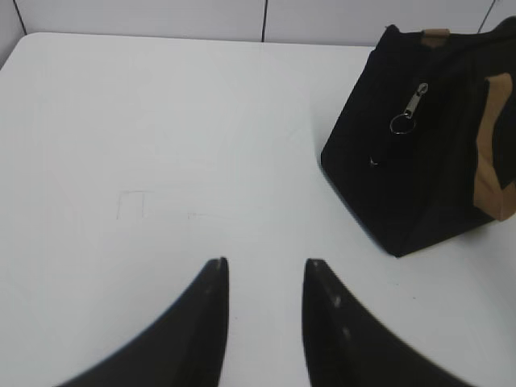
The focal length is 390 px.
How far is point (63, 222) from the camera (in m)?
0.43
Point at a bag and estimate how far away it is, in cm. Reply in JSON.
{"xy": [418, 156], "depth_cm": 36.4}
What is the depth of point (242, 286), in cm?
39.3
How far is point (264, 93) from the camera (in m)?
0.62
